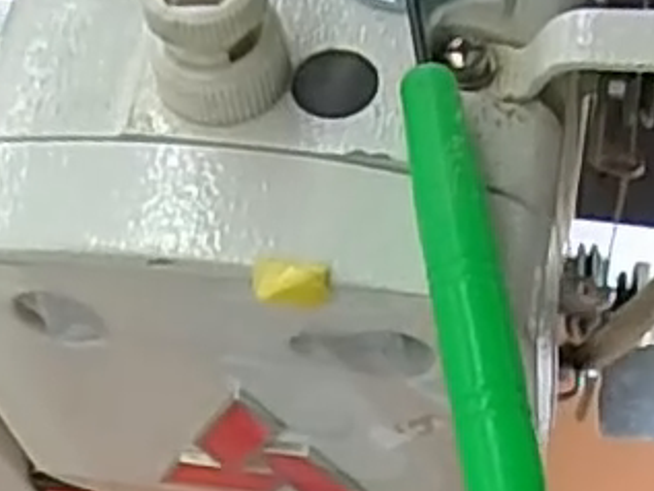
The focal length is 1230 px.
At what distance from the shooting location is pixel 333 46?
181 mm

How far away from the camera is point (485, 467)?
0.142m

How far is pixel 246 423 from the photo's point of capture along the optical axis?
0.668 ft

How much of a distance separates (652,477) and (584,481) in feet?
0.075

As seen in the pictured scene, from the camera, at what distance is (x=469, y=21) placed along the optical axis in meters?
0.184

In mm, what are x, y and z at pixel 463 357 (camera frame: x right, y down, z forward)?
(17, 14, 148)

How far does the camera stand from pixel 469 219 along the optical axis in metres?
0.158

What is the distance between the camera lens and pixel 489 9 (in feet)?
0.607

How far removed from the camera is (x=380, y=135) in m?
0.173

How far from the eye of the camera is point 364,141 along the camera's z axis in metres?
0.172

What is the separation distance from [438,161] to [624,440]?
0.916 feet

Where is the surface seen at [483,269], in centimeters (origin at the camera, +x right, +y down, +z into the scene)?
(2.0, 0.3, 15.5)

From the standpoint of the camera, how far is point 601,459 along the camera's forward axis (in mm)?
414

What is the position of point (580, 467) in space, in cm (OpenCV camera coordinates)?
(8.6, 7.5, 41.2)

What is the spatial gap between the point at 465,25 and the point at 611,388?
10.65 inches
